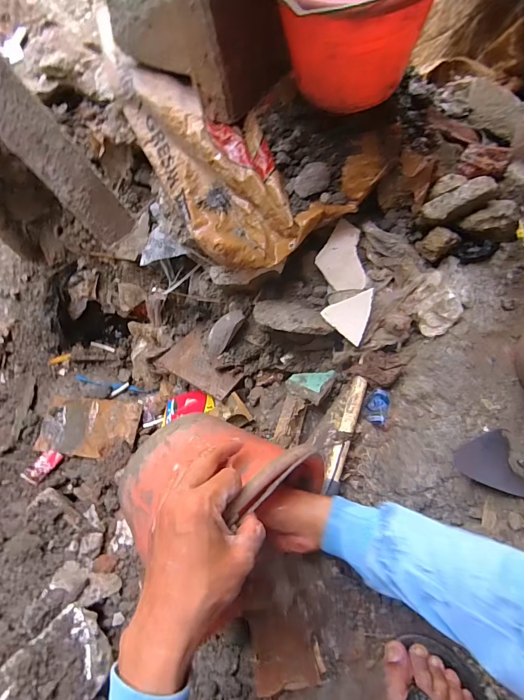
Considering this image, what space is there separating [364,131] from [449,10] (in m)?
1.02

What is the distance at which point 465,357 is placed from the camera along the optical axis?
1.748 ft

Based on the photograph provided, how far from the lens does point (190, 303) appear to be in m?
0.79

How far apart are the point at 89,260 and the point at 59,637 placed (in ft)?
2.25

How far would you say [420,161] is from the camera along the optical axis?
578 millimetres

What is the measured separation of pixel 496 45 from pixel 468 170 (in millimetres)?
875

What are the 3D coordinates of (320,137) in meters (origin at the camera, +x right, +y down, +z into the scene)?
(0.092, -0.332, 0.587)

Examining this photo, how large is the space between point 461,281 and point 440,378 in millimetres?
158

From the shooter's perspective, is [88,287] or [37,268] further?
[37,268]

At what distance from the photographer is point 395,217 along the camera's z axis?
61.8 cm

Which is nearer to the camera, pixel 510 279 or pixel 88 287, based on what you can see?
pixel 510 279

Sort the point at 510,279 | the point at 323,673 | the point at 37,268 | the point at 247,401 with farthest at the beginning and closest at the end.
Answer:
the point at 37,268, the point at 247,401, the point at 510,279, the point at 323,673

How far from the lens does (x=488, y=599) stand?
0.30 meters

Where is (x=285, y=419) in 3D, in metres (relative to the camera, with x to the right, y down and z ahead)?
(0.038, 0.116, 0.627)

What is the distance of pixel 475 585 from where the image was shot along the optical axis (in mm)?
309

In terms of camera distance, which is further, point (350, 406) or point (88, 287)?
point (88, 287)

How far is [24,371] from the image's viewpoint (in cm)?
98.2

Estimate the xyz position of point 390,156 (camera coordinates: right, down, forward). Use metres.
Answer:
(0.192, -0.289, 0.563)

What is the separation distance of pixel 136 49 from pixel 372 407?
70.8cm

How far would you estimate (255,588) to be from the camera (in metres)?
0.45

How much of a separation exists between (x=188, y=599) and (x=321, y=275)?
0.52 metres

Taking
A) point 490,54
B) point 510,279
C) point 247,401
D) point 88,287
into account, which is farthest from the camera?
point 490,54

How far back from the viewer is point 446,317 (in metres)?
0.56
